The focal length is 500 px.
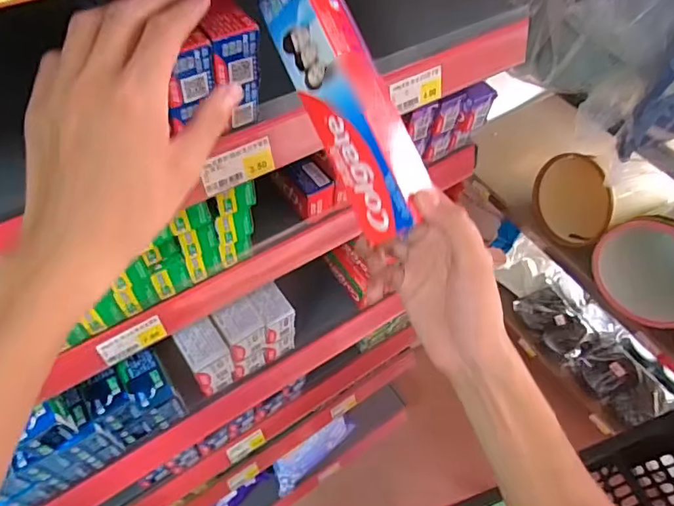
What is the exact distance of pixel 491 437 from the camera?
33.8 cm

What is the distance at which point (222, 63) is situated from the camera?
33.0 centimetres

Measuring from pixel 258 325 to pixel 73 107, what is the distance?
0.37 metres

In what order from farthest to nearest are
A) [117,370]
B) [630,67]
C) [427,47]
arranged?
[630,67], [117,370], [427,47]

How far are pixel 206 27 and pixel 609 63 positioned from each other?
2.628 feet

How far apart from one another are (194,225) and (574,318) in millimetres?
1316

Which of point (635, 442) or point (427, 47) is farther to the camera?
point (635, 442)

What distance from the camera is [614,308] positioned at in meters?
1.15

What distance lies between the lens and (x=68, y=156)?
0.768 ft

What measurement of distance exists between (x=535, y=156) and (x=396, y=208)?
48.31 inches

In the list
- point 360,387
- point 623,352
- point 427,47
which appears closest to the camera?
point 427,47

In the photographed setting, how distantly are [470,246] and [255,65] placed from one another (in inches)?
7.49

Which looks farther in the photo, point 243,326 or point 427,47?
point 243,326

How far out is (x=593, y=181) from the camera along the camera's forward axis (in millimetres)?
1134

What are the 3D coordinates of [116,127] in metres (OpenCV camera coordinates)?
(-0.100, -0.057, 0.228)

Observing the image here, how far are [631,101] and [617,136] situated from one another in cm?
6.5

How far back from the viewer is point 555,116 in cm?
131.6

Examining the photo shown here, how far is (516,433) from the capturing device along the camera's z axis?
1.073 feet

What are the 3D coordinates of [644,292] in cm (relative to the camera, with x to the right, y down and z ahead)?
(72.1, 9.3, 117.6)

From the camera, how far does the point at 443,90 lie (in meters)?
0.48

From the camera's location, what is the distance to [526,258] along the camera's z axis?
5.245 ft

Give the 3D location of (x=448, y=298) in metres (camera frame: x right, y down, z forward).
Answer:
(0.071, 0.029, 0.320)

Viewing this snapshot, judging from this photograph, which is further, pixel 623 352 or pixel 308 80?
pixel 623 352
